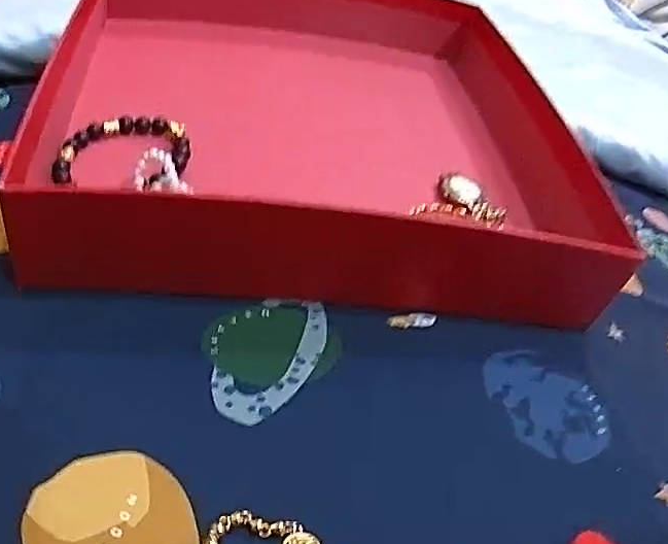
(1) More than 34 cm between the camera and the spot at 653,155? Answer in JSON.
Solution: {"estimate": true}
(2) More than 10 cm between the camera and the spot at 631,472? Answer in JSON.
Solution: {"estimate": true}
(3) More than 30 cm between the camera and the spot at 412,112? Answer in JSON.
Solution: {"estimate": true}
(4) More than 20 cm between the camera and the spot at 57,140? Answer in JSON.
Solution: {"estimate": true}
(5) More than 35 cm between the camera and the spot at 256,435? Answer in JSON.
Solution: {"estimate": false}
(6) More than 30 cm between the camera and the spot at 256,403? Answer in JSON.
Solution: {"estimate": false}
